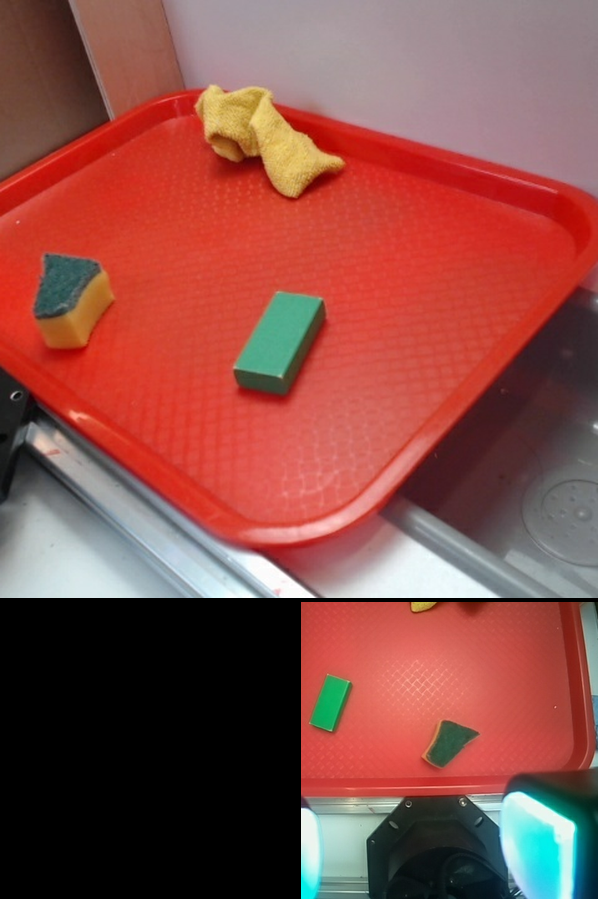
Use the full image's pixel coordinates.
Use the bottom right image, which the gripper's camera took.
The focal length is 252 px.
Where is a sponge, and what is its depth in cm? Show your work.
Location: (449, 743)
Edges: (425, 761), (462, 725)
Apparent size = sqrt((462 - 425)^2 + (761 - 725)^2) = 52 px
Actual size: about 5.6 cm
Depth = focal length * actual size / apparent size = 252 * 5.6 / 52 = 27.1 cm
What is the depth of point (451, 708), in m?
0.301
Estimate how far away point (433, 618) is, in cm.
31.2
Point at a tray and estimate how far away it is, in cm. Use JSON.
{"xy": [410, 783], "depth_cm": 28.6}
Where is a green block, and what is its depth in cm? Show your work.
Location: (330, 702)
Edges: (321, 728), (339, 678)
Apparent size = sqrt((339 - 321)^2 + (728 - 678)^2) = 53 px
Actual size: about 6.1 cm
Depth = focal length * actual size / apparent size = 252 * 6.1 / 53 = 29.0 cm
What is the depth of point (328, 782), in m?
0.288
